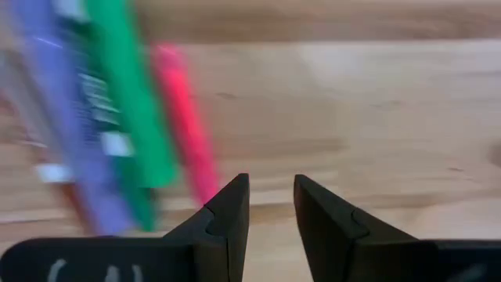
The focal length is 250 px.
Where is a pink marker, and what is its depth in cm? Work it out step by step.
Location: (186, 117)
Opposite edges: (170, 128), (200, 119)
Apparent size = sqrt((200 - 170)^2 + (128 - 119)^2) = 31 px
Physical size ≈ 1.5 cm
Depth = focal length * physical size / apparent size = 250 * 1.5 / 31 = 12.1 cm
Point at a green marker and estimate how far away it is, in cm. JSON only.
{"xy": [128, 102], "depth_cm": 11.0}
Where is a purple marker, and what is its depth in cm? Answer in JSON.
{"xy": [63, 117], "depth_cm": 11.0}
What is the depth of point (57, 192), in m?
0.139
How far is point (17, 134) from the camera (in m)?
0.126
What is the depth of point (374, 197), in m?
0.158
